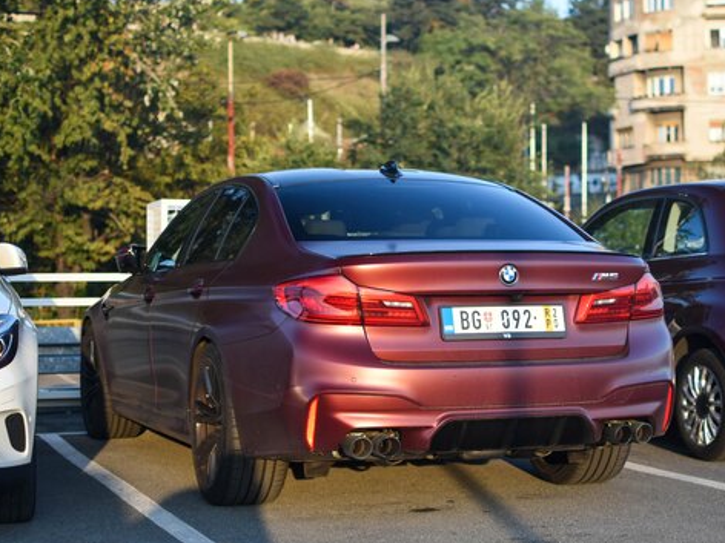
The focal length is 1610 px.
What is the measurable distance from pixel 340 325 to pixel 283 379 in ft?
1.12

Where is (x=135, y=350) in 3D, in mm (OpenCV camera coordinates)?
(-1252, 437, 8957)

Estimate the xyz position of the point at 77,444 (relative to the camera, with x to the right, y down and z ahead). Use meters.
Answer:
(-1.80, 1.09, 10.24)

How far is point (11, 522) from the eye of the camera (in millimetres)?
7096

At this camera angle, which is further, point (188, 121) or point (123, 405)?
point (188, 121)

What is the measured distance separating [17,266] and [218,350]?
1330mm

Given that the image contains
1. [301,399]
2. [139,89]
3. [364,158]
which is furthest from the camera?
[364,158]

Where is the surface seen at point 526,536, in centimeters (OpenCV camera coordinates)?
(68, 110, 668)

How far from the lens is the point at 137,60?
124 feet

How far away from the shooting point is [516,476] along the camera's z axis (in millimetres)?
8529

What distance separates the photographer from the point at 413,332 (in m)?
6.70

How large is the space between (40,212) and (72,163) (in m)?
1.44

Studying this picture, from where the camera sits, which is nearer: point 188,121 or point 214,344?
point 214,344

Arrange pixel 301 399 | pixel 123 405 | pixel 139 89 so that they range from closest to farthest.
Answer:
pixel 301 399 → pixel 123 405 → pixel 139 89

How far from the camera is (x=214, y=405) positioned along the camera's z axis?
7418mm

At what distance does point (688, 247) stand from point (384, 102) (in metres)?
52.8

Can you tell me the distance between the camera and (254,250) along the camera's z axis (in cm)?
744

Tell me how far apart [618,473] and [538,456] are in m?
0.41

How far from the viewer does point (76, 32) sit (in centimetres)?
3684

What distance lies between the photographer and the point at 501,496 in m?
7.84

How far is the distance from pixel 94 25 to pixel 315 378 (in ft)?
104

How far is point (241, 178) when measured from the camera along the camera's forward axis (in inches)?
329

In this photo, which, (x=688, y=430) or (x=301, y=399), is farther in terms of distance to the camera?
(x=688, y=430)
